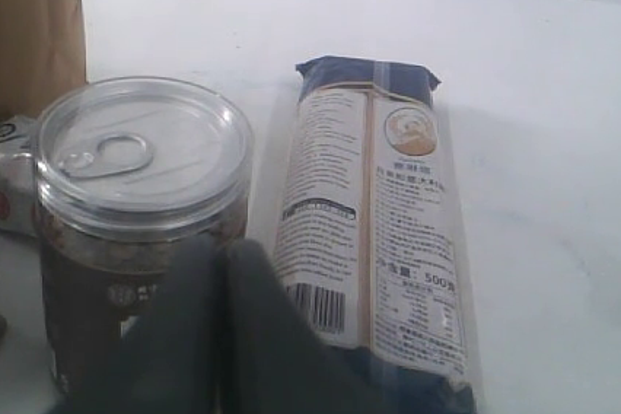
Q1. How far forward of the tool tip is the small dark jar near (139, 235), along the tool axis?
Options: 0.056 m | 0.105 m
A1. 0.105 m

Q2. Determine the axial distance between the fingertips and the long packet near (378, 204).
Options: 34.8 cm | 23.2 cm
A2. 23.2 cm

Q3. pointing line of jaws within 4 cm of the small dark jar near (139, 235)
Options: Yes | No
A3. No

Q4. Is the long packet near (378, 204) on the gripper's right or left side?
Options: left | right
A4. right

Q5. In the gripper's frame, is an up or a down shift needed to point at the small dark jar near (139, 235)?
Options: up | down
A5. down

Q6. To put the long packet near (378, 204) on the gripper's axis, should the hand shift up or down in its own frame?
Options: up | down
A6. down

